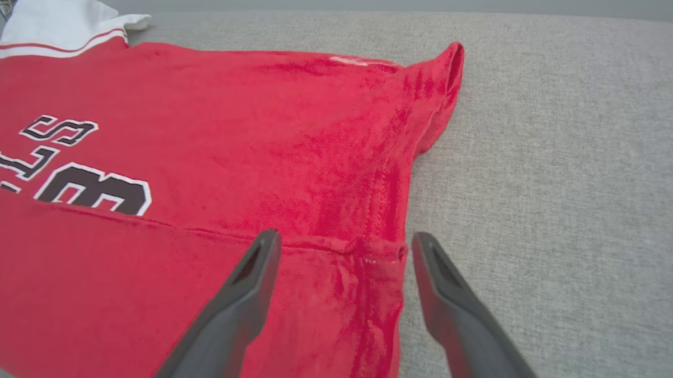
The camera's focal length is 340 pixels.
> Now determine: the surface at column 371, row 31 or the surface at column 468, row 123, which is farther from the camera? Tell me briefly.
The surface at column 371, row 31 is farther.
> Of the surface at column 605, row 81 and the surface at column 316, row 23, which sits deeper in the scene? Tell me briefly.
Farther: the surface at column 316, row 23
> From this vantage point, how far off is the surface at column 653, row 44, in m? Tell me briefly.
Depth: 0.232 m.
